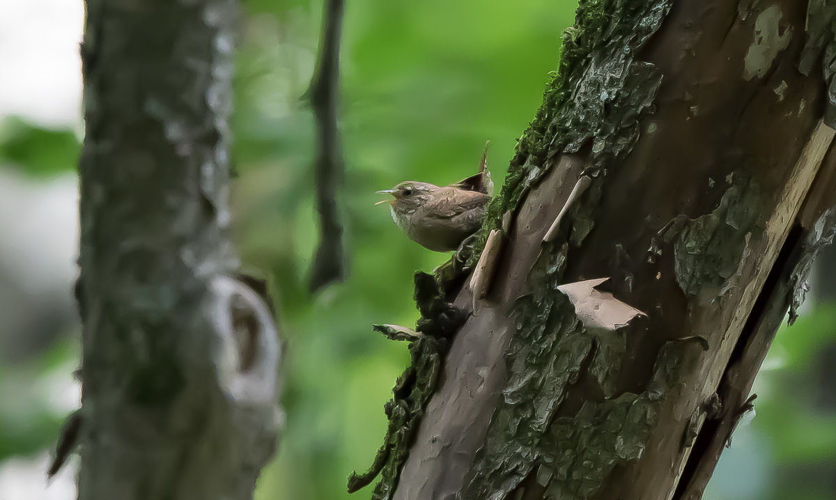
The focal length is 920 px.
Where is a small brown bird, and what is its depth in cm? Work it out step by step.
Location: (440, 209)
Edges: (393, 219), (490, 198)
Apparent size = √((490 - 393)² + (219 - 198)²) = 99 px
Real size ≈ 7.5 cm
Depth = focal length × real size / apparent size = 920 × 7.5 / 99 = 69.7 cm
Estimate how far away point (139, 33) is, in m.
0.77
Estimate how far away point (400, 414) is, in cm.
59.5
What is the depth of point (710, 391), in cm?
55.1
